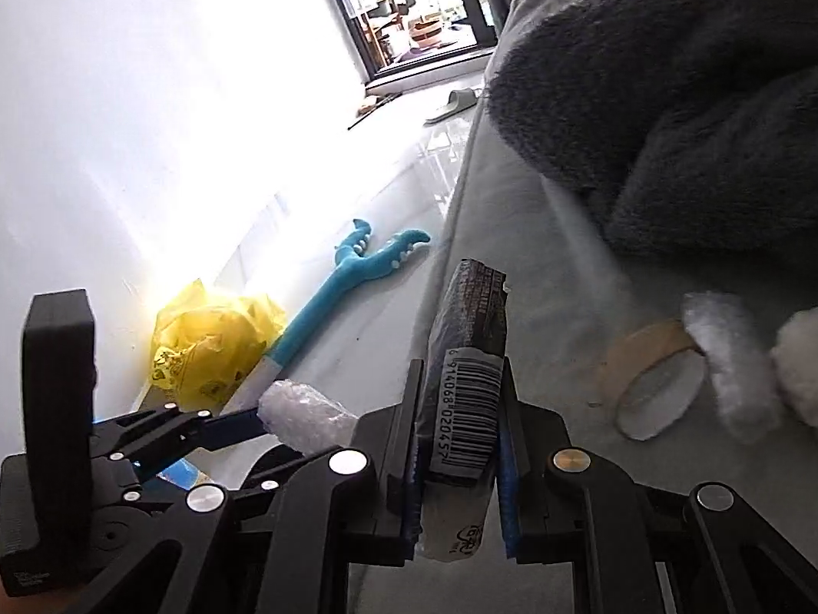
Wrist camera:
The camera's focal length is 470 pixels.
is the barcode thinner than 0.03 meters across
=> yes
